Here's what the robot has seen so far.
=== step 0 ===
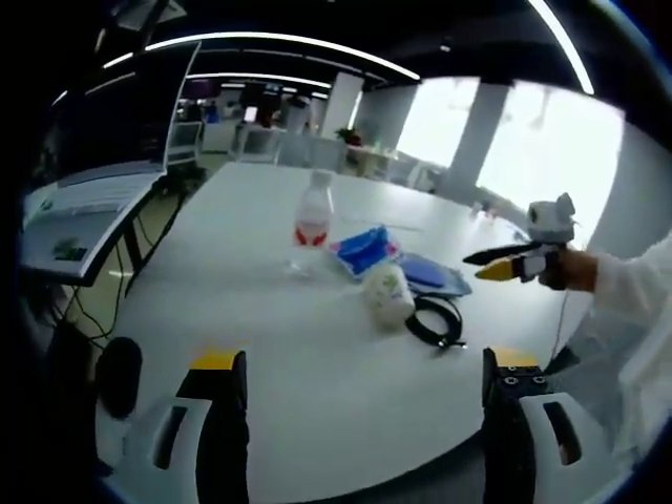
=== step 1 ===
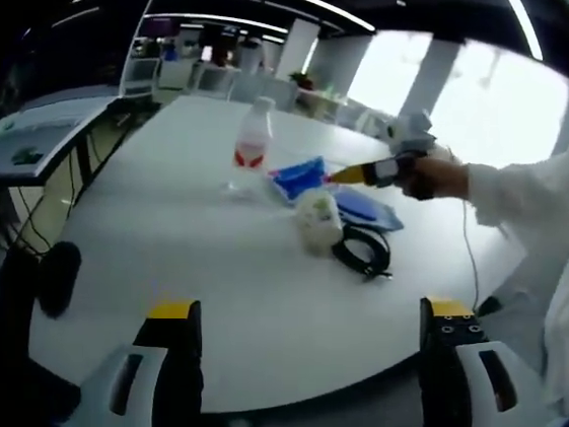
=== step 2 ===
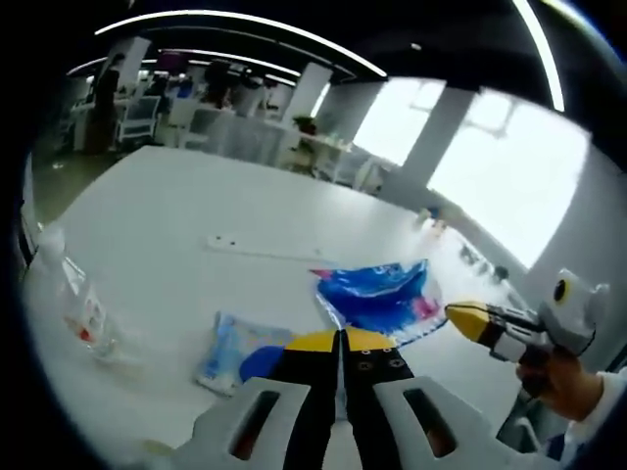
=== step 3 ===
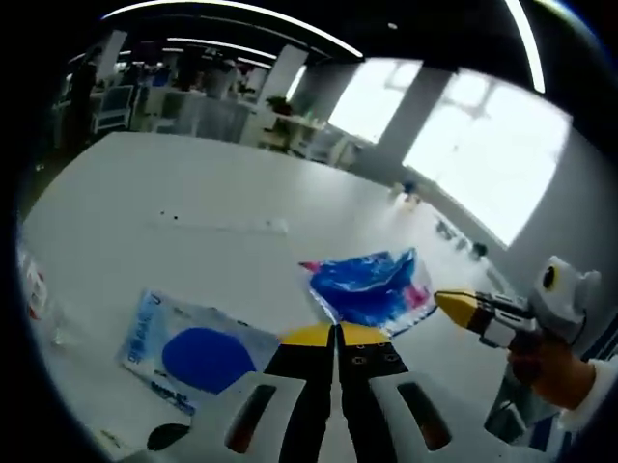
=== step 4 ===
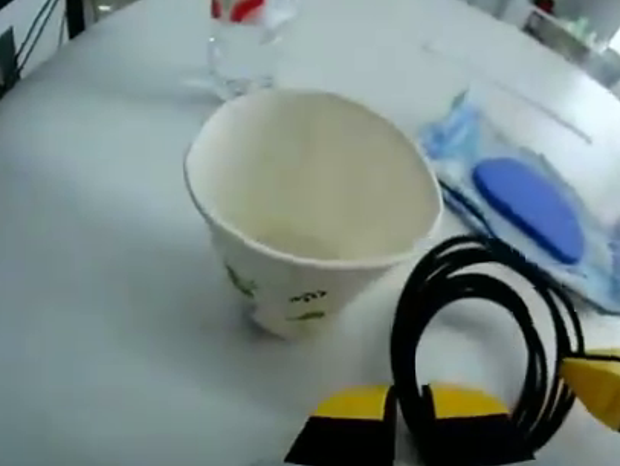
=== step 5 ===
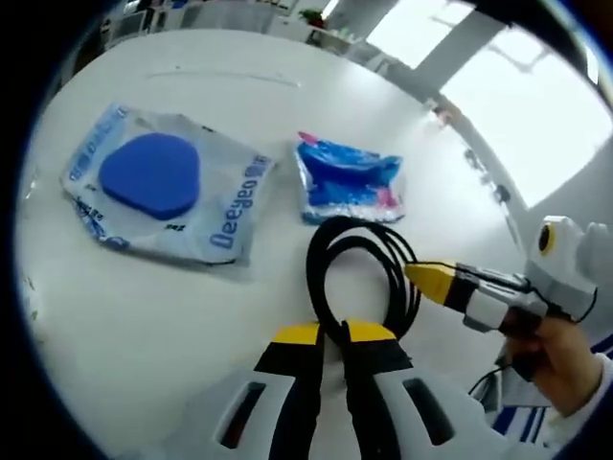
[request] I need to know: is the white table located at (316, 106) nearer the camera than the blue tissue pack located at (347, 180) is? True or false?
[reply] false
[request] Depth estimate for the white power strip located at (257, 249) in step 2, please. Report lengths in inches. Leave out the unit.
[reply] 16.1
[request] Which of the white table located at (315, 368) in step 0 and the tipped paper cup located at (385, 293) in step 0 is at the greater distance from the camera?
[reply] tipped paper cup
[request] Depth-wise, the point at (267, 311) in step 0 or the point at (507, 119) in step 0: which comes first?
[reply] point at (267, 311) in step 0
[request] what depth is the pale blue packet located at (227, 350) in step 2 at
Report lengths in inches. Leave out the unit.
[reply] 8.1
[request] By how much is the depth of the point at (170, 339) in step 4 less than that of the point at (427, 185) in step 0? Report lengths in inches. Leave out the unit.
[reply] 114.9
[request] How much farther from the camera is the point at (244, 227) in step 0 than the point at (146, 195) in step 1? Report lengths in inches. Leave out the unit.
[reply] 5.3
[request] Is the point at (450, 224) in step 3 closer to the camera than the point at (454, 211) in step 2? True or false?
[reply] true
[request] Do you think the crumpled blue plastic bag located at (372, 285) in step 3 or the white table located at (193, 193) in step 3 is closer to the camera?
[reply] crumpled blue plastic bag
